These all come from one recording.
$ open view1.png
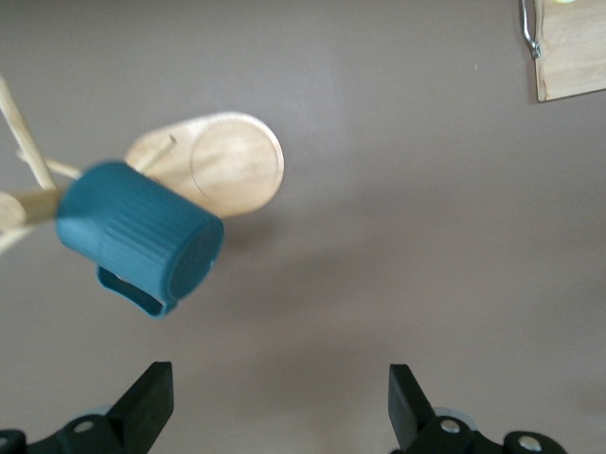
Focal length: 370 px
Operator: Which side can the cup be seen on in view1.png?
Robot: left
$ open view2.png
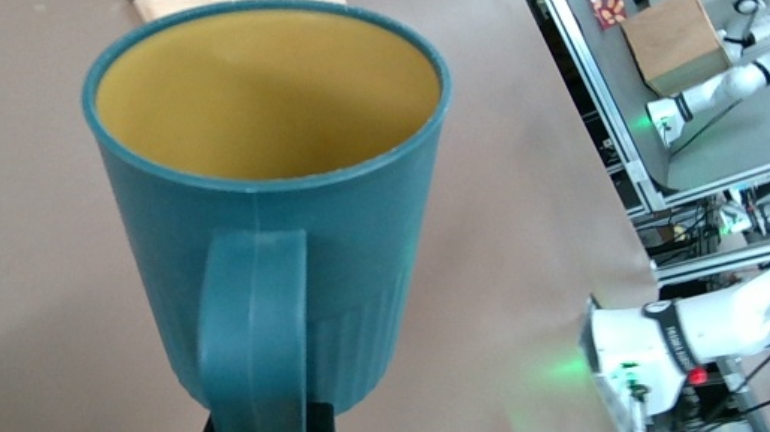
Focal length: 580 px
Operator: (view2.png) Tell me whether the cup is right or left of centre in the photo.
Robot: left
